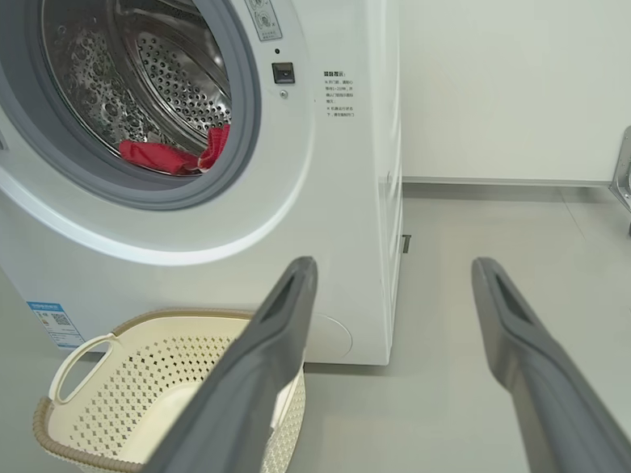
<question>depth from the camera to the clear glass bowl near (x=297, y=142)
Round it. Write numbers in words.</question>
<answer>clear glass bowl not found</answer>
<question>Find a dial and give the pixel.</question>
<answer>not found</answer>
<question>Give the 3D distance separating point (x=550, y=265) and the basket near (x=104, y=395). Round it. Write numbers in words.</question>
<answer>eighty-six centimetres</answer>
